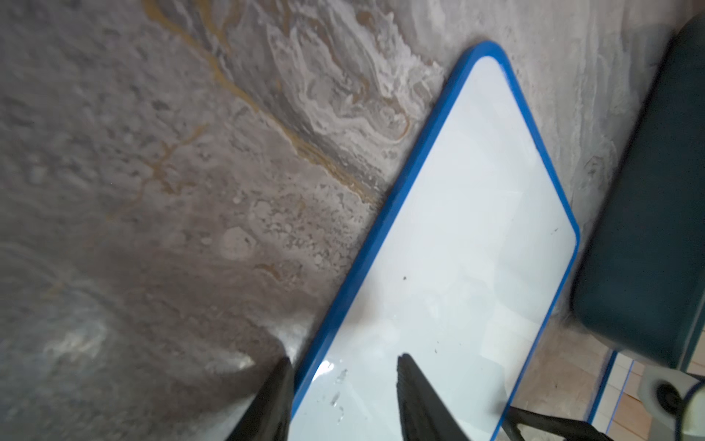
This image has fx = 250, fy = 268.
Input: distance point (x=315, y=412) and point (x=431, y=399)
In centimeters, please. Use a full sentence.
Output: Measured in 3D, the distance from point (x=315, y=412) to point (x=431, y=399) is 5.6 cm.
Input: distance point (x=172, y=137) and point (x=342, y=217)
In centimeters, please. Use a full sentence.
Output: Measured in 3D, the distance from point (x=172, y=137) to point (x=342, y=217) is 5.5 cm.
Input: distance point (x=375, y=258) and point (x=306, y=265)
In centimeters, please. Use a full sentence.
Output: Measured in 3D, the distance from point (x=375, y=258) to point (x=306, y=265) is 3.0 cm.
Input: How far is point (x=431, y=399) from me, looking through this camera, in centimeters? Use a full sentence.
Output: In this image, the depth of point (x=431, y=399) is roughly 6.9 cm.
